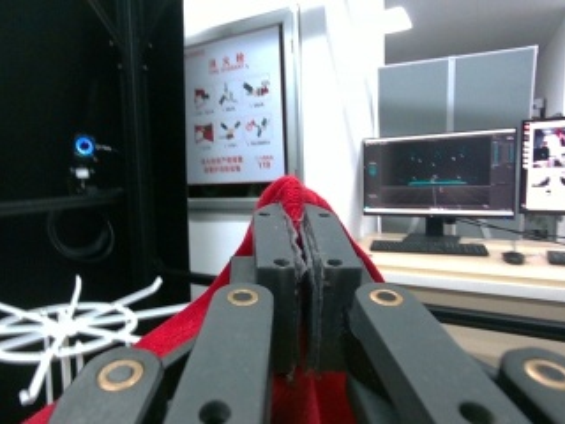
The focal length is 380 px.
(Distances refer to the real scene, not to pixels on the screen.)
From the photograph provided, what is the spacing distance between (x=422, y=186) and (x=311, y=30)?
30.68 inches

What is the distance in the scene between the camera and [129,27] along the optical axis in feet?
4.641

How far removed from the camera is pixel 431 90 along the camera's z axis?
2204mm

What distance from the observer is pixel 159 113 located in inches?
61.07

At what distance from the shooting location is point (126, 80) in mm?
1447

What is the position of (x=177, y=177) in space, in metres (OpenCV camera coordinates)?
(-0.439, -0.143, 1.572)

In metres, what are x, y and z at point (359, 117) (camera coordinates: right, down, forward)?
(0.346, -0.430, 1.773)

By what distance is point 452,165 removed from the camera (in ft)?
5.242

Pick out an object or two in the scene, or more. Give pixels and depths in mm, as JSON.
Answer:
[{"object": "poster", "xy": [237, 106], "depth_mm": 1528}]

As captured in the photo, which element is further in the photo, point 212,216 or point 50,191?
point 212,216

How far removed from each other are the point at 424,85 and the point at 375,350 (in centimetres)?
240.6

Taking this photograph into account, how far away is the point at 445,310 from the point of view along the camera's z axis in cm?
103.5

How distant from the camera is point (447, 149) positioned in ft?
5.251

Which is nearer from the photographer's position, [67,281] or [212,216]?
[67,281]

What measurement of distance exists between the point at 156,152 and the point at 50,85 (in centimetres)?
45.1

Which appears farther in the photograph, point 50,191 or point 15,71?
point 50,191

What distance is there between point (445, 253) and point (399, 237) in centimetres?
26.6

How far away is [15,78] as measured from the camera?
3.806 ft
